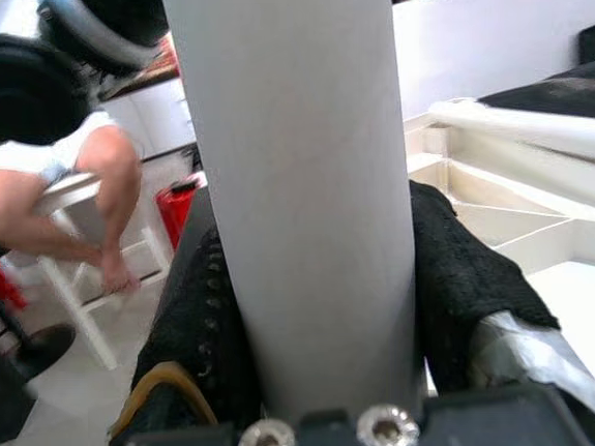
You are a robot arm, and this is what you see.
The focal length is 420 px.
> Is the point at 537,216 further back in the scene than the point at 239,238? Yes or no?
Yes.
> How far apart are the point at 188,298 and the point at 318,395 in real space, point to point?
Roughly 2.6 cm.
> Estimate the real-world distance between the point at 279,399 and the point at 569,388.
Somewhere around 4.4 cm.
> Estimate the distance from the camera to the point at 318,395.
The point at 318,395 sits about 6.9 cm away.
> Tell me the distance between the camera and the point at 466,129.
Depth: 41.5 cm.
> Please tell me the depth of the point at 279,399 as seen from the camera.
About 7.2 cm from the camera.
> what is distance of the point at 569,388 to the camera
That's 6.3 cm.
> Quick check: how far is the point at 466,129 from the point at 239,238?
Estimated: 40.4 cm.
